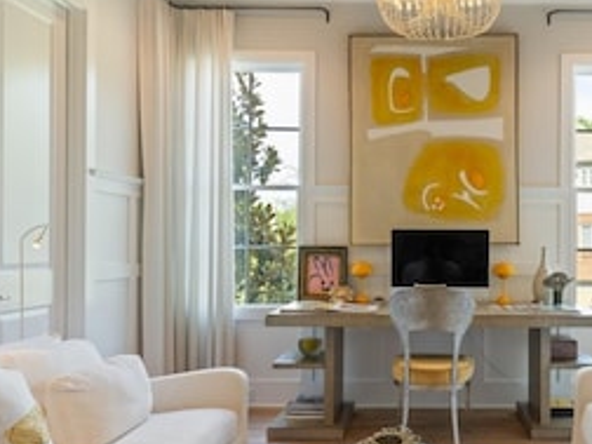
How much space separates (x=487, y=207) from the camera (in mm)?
4504

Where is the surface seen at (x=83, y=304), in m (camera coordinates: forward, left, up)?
(3.97, 1.08, -0.45)

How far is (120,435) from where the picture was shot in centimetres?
270

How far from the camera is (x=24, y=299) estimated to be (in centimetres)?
360

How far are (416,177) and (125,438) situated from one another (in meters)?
2.66

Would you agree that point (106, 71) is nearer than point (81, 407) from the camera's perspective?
No

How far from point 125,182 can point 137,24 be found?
103 centimetres

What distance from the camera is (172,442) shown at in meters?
2.59

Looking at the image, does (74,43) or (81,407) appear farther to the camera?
(74,43)

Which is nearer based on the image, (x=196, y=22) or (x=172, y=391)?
(x=172, y=391)

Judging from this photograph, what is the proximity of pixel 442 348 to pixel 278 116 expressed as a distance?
2014mm

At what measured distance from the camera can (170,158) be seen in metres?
4.79

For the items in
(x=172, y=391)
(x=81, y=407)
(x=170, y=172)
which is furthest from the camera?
(x=170, y=172)

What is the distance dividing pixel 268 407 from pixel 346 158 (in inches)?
71.8

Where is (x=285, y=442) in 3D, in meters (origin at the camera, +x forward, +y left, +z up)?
(4.06, 0.03, -1.31)

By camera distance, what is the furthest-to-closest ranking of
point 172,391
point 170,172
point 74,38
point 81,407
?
point 170,172 > point 74,38 > point 172,391 > point 81,407

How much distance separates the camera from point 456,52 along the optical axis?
4588mm

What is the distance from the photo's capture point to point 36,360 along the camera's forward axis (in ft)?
8.92

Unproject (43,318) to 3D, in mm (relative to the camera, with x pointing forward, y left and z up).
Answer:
(3791, 1220, -500)

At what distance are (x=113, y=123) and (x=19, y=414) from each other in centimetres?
287

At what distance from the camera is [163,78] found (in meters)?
4.79

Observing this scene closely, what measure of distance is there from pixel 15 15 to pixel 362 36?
6.88 feet

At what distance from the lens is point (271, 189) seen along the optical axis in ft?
16.4
